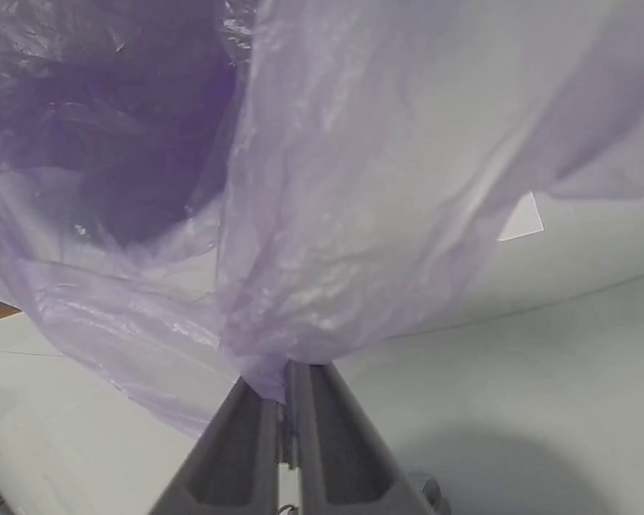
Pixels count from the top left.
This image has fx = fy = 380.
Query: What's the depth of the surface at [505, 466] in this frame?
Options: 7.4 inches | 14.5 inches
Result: 14.5 inches
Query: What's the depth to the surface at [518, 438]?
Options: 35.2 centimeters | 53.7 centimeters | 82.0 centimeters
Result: 35.2 centimeters
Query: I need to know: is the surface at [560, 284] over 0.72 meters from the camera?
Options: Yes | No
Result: No
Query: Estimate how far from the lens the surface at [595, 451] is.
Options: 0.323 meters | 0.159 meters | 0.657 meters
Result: 0.323 meters
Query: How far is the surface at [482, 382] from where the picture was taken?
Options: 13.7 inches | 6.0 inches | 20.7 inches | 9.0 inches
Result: 13.7 inches
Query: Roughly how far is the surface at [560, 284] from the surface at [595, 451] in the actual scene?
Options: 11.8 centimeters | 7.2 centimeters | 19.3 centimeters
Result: 19.3 centimeters
